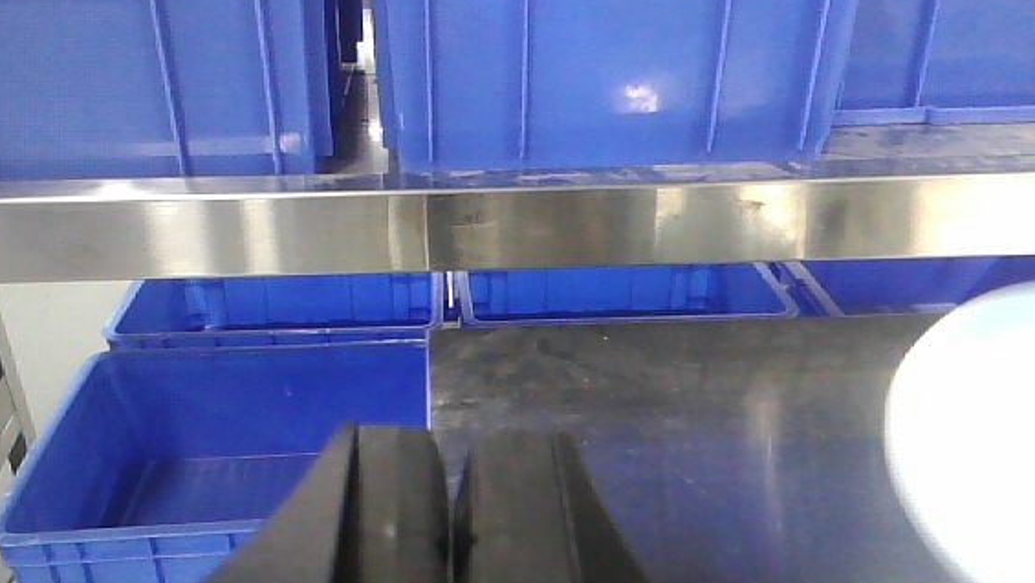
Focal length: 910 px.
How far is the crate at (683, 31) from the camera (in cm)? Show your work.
True size: about 31.8 cm
Endpoints: (376, 31), (849, 31)
Apparent size = 849 - 376 = 473 px
Depth = focal length * true size / apparent size = 910 * 31.8 / 473 = 61.2 cm
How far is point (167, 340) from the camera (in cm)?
112.5
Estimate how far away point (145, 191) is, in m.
0.606
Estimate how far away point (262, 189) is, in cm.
60.5
